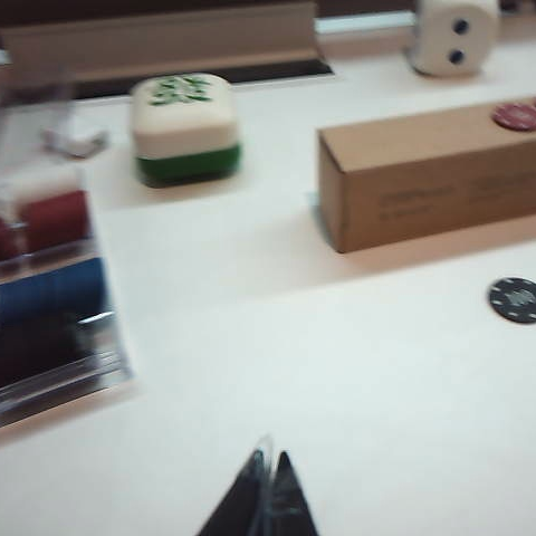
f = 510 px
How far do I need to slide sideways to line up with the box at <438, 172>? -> right by 87 mm
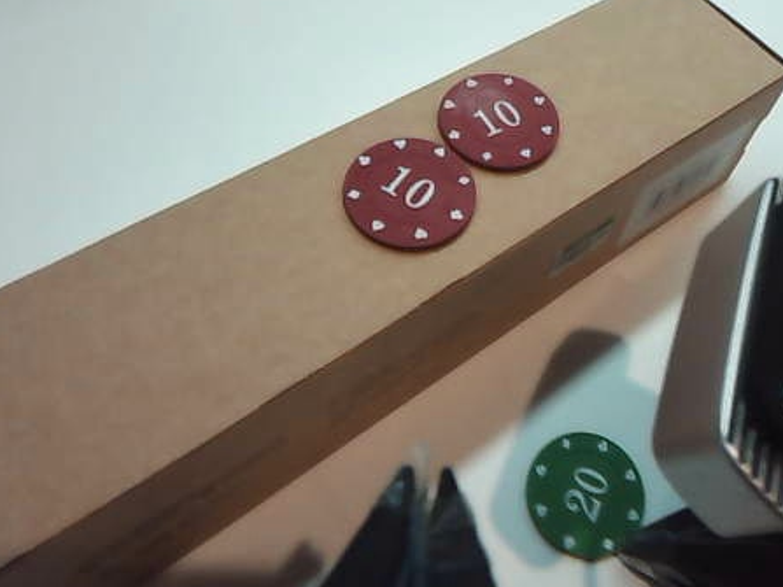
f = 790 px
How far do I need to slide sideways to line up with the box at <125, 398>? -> left by 79 mm
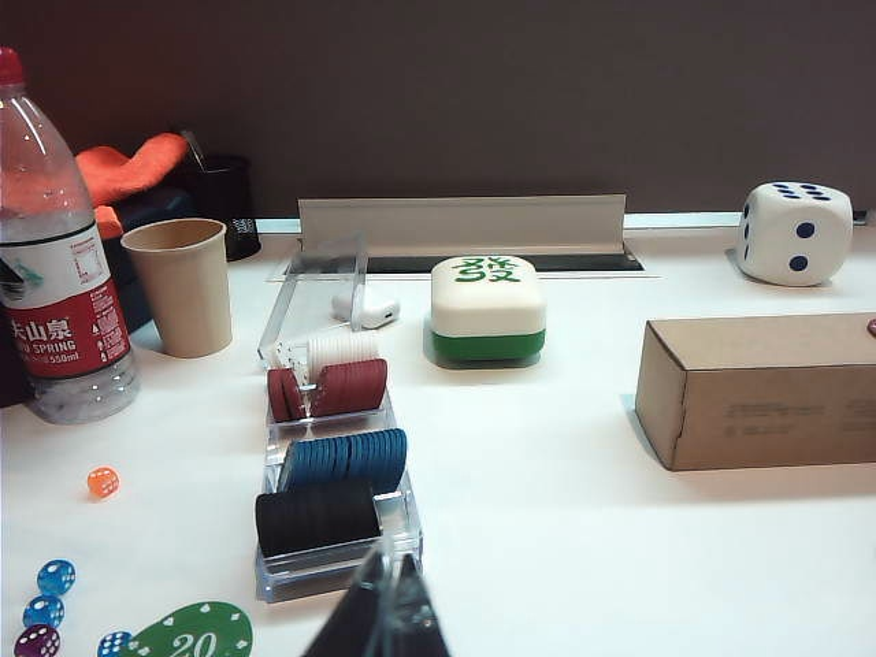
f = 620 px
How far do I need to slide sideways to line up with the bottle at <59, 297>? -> left by 228 mm
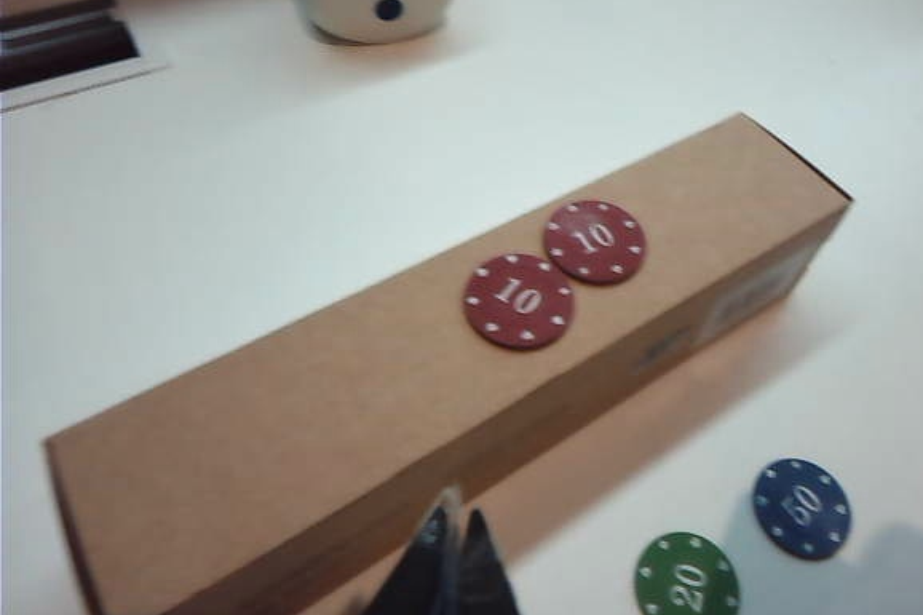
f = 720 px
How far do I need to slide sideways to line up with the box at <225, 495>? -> left by 74 mm
